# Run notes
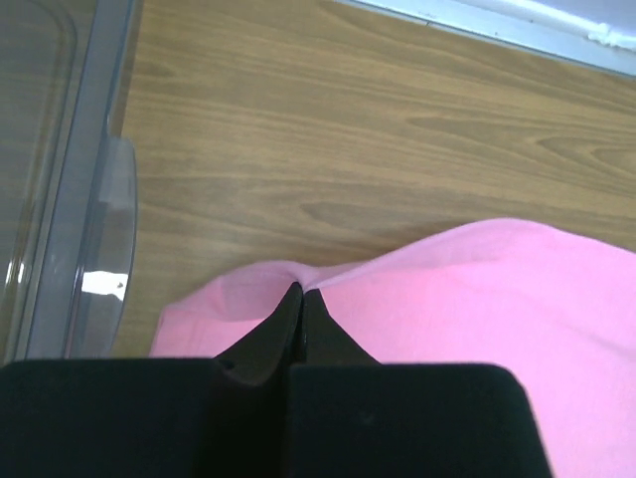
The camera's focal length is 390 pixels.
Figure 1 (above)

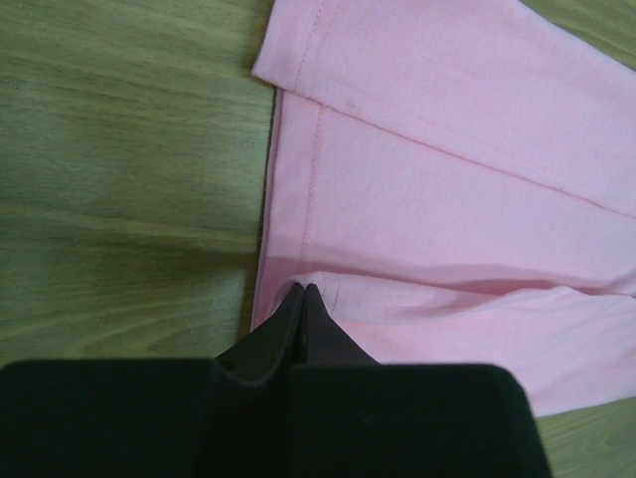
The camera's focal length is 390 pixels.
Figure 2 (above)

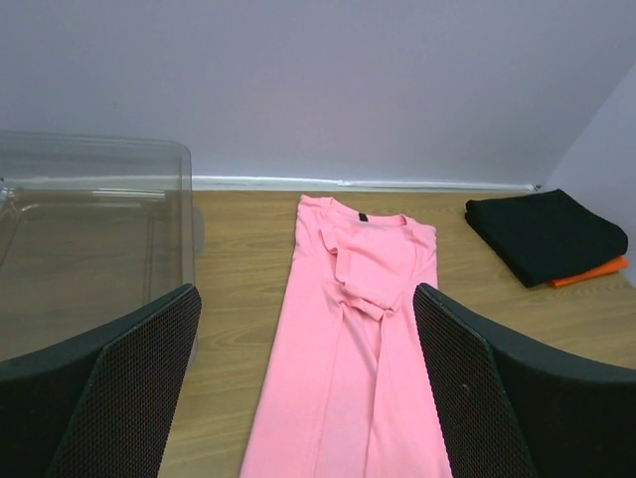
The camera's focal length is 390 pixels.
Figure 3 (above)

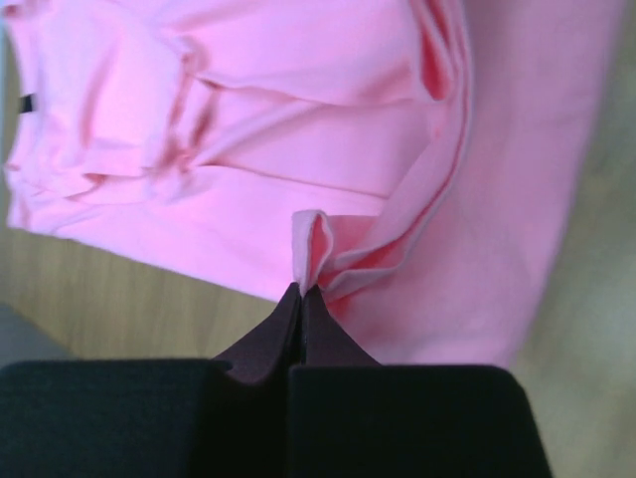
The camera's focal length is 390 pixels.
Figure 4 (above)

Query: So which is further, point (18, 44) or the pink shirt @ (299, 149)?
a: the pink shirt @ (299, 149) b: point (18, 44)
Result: b: point (18, 44)
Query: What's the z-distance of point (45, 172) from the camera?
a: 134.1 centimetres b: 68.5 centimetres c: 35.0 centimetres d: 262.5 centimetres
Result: c: 35.0 centimetres
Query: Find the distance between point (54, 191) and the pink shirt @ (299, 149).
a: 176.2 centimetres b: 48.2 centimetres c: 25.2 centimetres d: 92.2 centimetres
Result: c: 25.2 centimetres
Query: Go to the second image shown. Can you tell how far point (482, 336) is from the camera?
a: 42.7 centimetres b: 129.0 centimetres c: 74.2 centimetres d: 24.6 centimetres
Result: d: 24.6 centimetres
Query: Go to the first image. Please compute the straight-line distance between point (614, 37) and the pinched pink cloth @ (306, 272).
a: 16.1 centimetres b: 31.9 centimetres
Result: b: 31.9 centimetres
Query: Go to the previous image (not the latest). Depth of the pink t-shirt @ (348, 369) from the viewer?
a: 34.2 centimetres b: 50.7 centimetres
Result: b: 50.7 centimetres
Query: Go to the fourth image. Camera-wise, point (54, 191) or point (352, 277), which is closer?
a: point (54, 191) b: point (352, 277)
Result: b: point (352, 277)
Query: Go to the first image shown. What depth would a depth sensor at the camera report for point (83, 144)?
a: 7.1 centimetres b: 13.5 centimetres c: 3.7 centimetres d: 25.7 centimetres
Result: b: 13.5 centimetres
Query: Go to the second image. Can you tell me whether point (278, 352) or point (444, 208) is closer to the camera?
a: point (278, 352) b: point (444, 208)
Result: a: point (278, 352)
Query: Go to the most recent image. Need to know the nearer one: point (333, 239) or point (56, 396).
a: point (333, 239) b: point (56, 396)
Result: b: point (56, 396)
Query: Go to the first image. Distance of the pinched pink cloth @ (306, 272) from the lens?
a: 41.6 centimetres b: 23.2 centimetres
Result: b: 23.2 centimetres
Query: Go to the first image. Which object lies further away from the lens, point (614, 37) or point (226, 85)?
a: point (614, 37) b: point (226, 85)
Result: a: point (614, 37)
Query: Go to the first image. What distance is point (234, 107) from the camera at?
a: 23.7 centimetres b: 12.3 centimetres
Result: a: 23.7 centimetres
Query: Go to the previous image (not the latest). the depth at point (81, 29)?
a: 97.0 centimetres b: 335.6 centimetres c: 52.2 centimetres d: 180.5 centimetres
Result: c: 52.2 centimetres
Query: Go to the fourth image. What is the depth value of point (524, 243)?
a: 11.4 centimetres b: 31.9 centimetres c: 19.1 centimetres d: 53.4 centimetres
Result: c: 19.1 centimetres
